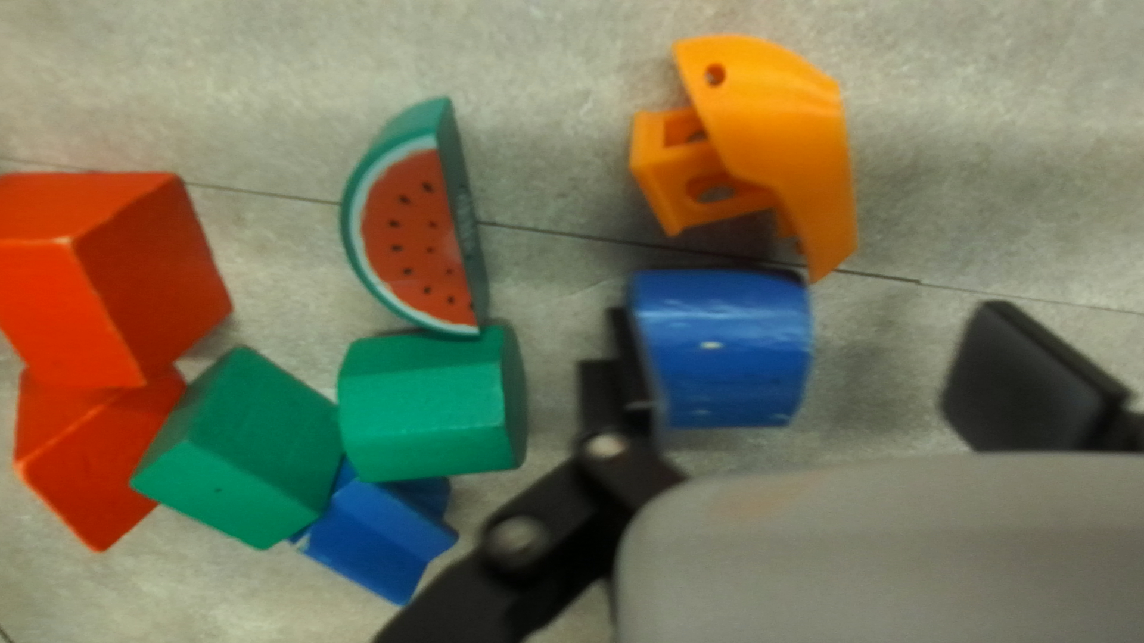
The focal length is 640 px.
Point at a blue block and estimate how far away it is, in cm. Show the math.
Location: (725, 347)
Opposite edges: (717, 269), (721, 427)
Size in the image = √((721 − 717)² + (427 − 269)²) = 158 px
Physical size ≈ 3.9 cm
Depth = focal length × physical size / size in the image = 640 × 3.9 / 158 = 15.8 cm
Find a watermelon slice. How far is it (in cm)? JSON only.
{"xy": [418, 232], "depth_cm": 13.6}
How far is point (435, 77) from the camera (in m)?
0.14
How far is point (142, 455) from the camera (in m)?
0.18
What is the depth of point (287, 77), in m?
0.14
